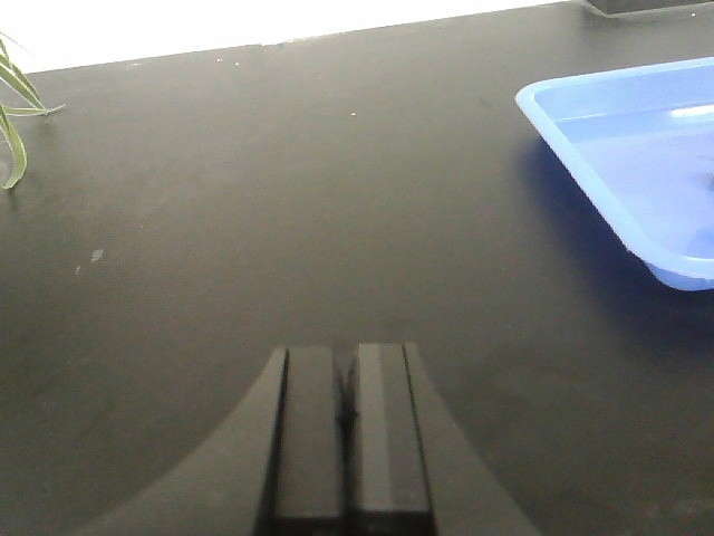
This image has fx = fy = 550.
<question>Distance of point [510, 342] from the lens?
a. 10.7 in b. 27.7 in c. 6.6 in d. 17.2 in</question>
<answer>a.</answer>
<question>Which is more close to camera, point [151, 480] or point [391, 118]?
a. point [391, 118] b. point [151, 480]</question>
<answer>b.</answer>
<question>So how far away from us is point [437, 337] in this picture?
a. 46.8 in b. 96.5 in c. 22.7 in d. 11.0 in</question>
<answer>d.</answer>
